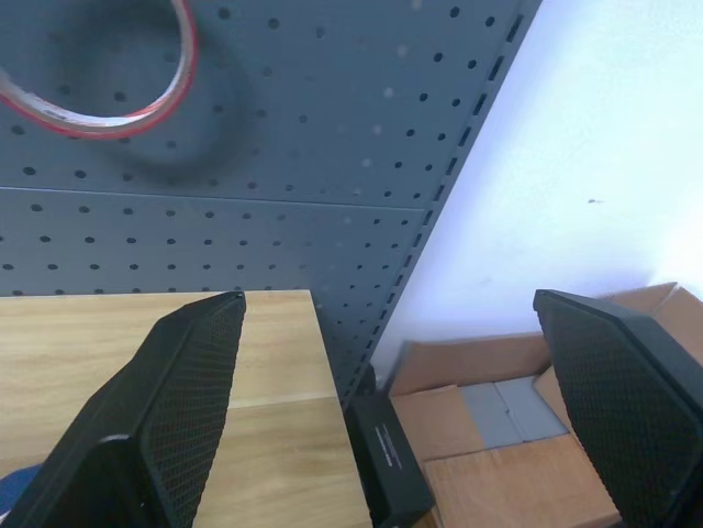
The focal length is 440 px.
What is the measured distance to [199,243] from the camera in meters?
0.314

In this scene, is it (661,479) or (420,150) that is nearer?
(661,479)

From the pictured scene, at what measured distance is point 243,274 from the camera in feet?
1.140

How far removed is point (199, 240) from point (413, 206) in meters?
0.166

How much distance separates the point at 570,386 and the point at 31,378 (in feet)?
0.987

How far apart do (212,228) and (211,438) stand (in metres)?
0.245

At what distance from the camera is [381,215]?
344mm

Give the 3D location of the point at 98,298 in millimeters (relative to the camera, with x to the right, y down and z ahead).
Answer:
(-183, 25, 315)

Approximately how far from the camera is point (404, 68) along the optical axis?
258 mm

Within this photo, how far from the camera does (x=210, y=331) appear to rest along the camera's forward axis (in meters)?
0.082

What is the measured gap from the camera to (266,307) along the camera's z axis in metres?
0.346

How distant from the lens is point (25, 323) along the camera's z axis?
0.288m

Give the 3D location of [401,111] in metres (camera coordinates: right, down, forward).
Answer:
(0.035, -0.099, 0.278)

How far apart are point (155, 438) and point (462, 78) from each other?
0.897 ft

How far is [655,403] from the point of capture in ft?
0.215

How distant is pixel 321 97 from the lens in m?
0.257

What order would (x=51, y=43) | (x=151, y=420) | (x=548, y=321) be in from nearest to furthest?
(x=151, y=420), (x=548, y=321), (x=51, y=43)

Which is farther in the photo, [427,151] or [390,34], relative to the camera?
[427,151]

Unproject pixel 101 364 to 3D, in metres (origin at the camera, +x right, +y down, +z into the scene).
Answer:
(-0.160, 0.065, 0.278)

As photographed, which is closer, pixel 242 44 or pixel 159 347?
pixel 159 347

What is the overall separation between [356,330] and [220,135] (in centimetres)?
26.5

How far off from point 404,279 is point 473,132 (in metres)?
0.157

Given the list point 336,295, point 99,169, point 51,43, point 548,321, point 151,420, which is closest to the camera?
point 151,420
